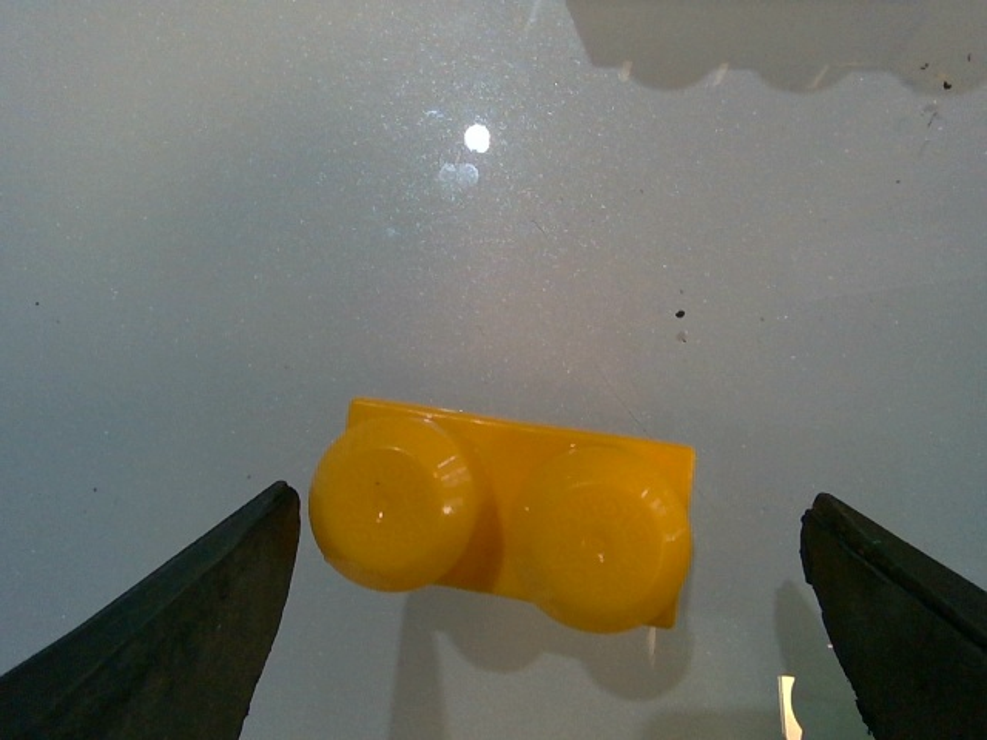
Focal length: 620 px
### Depth to the yellow block @ (x=501, y=517), please. No need to be exact.
I'd estimate 10 centimeters.

